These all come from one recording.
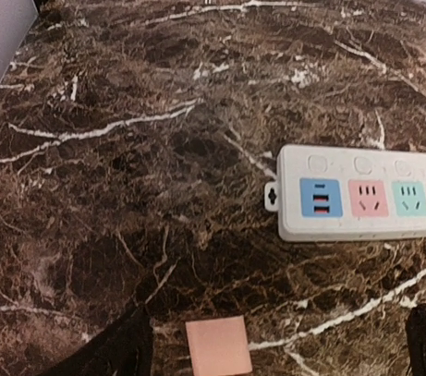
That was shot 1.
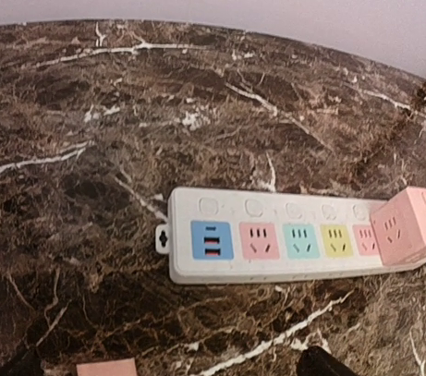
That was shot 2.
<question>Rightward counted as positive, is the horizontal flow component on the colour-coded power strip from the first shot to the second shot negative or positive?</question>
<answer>Negative.</answer>
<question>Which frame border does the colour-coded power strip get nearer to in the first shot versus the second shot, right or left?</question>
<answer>Right.</answer>
